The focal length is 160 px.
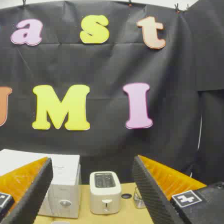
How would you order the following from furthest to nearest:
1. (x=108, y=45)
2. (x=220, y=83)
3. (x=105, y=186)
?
(x=108, y=45), (x=220, y=83), (x=105, y=186)

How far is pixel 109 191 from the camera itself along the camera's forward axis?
554 mm

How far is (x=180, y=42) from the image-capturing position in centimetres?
100.0

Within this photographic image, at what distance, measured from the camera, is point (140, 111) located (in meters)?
0.961

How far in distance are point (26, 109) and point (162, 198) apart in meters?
0.957

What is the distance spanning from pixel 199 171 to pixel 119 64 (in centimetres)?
100.7

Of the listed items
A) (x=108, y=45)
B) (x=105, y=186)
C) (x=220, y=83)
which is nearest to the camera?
(x=105, y=186)

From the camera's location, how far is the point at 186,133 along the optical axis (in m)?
0.996

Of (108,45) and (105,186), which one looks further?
(108,45)

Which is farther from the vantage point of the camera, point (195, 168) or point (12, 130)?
point (195, 168)

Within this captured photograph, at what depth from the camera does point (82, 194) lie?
0.726m

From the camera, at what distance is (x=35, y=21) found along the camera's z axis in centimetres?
84.0

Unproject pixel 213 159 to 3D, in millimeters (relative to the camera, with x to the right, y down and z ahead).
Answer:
(644, 352, 806)

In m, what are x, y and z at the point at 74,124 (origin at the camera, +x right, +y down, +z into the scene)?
(-0.220, 0.089, 0.931)

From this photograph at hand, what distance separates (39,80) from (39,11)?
2.032 ft

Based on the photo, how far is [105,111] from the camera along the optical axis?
37.40 inches

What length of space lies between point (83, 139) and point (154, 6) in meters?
1.258

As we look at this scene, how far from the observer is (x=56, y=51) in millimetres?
894

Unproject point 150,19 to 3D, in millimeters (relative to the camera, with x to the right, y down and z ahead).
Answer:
(313, -759, 973)

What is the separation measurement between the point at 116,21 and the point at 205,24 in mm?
659

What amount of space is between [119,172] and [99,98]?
1.808 feet

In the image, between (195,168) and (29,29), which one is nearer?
(29,29)

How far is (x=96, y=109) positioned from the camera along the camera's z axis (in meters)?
0.948
